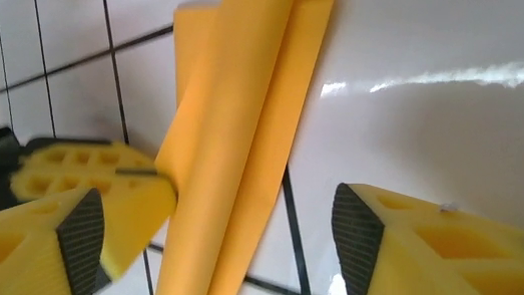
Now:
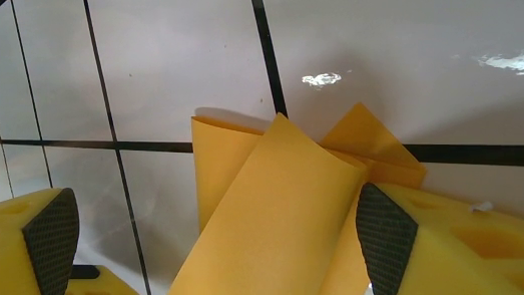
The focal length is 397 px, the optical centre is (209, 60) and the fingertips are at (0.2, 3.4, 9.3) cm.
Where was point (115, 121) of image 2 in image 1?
[113, 32]
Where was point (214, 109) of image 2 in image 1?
[194, 0]
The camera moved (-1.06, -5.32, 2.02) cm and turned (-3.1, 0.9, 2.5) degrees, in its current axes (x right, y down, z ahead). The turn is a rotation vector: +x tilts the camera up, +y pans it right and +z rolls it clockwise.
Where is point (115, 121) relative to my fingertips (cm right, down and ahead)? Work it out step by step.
Match in image 1: (113, 32)
Lens distortion: small
Corrected for the turn = (113, 32) rotated by (3.1, -0.9, -2.5) degrees = (104, 15)
Disparity in y = 15 - 121 = -106 px
Pixels from centre = 15 - 60 = -45 px
Depth = (focal length × move down - pixels from centre × move ahead) / disparity = (397 × (-5.32) - (-45) × 2.02) / (-106) = (-2112.04 - (-90.9)) / (-106) = -2021.14 / (-106) = 19.1 cm
Right of the camera = (x - centre x) × depth / focal length = (115 - 209) × 19.1 / 397 = -4.5 cm
Down from the camera = (y - centre y) × depth / focal length = (121 - 60) × 19.1 / 397 = 2.9 cm
From the fingertips = (right, down, depth) - fingertips = (-4.5, 2.9, 19.1) - (0.2, 3.4, 9.3) = (-4.7, -0.5, 9.8) cm
If I closed now, would that point be between the fingertips? no
